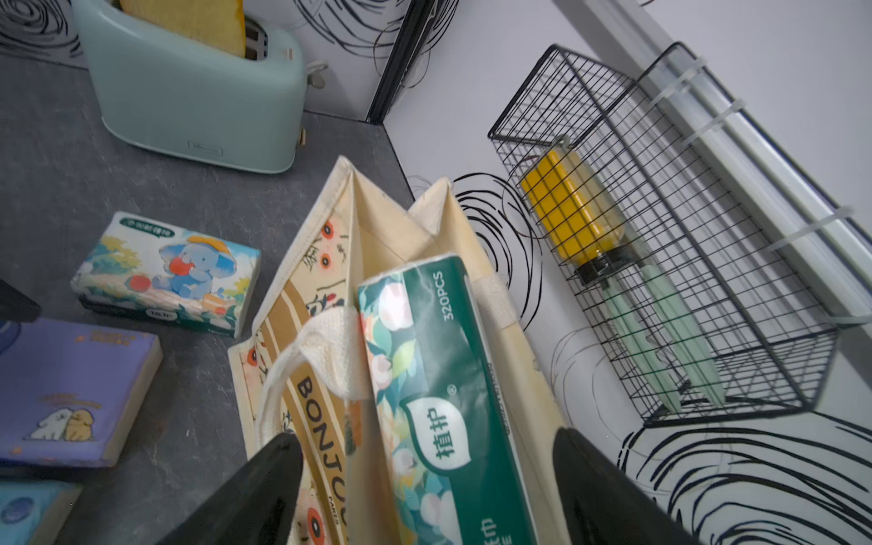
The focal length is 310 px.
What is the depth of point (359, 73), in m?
0.66
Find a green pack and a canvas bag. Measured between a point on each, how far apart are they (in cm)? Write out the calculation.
Green pack: pixel (446, 434), depth ≈ 12.5 cm
Canvas bag: pixel (359, 237), depth ≈ 15.9 cm
Offset across the image ≈ 9.0 cm
Depth offset = 15.9 − 12.5 = 3.4 cm
Distance = √(offset across the image² + depth offset²) = √(9.0² + 3.4²) = 9.6 cm
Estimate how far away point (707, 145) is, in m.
0.28
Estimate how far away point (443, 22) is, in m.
0.60
